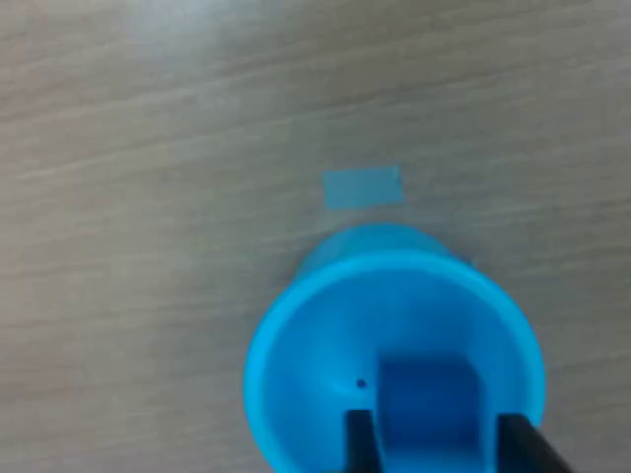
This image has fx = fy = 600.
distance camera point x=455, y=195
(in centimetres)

Maybe 25.9 cm.

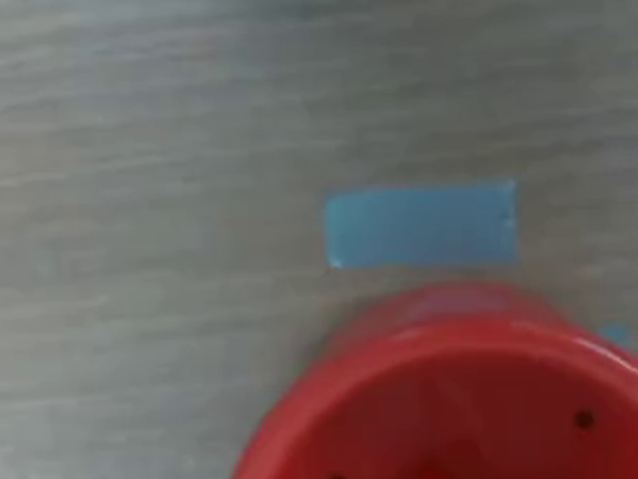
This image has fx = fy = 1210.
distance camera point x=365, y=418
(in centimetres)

Maybe 27.7 cm.

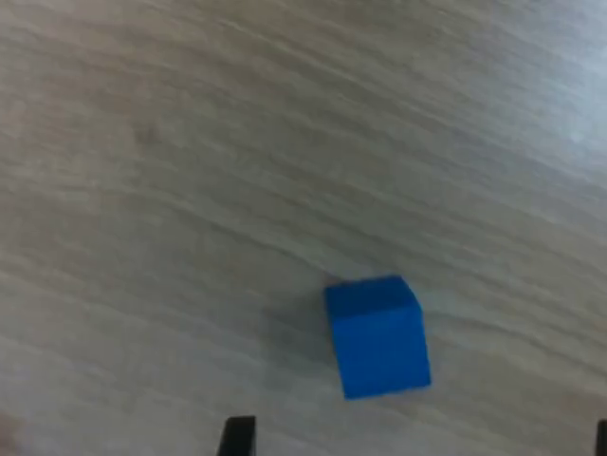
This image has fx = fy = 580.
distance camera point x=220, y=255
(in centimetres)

Maybe 18.1 cm.

